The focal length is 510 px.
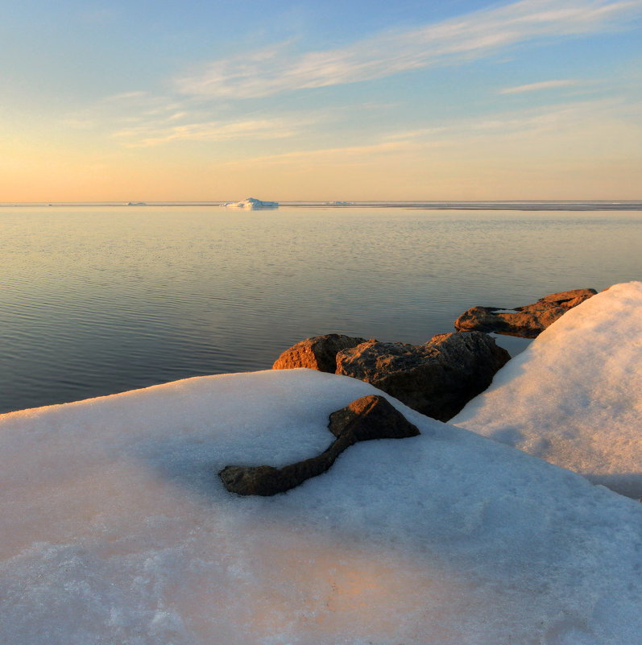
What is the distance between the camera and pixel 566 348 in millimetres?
10992

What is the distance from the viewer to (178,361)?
539 inches

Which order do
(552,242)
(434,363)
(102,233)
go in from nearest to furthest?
(434,363) < (552,242) < (102,233)

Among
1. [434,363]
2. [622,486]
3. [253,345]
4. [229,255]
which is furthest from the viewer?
[229,255]

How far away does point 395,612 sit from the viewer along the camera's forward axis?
3816 millimetres

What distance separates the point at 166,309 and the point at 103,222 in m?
67.2

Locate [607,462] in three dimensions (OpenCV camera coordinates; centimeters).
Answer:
(434, 212, 776)

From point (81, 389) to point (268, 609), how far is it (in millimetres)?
9572

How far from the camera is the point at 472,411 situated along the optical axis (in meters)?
9.60

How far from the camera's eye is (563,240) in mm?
46781

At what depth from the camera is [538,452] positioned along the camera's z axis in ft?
26.7

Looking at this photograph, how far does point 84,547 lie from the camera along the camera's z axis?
4.22 meters

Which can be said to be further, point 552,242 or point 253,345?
point 552,242

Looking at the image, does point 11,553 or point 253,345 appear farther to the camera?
point 253,345

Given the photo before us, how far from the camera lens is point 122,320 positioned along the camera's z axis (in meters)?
17.6

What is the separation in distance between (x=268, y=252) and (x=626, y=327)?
96.3 ft

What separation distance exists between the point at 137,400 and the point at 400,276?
21393mm

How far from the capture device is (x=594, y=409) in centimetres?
904

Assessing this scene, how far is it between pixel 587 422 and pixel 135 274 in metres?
23.9

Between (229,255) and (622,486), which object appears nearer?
(622,486)

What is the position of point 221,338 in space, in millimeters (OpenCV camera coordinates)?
(-3061, 498, 15859)

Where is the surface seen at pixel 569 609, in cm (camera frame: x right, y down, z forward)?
(193, 223, 399)

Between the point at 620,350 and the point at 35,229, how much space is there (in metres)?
67.2
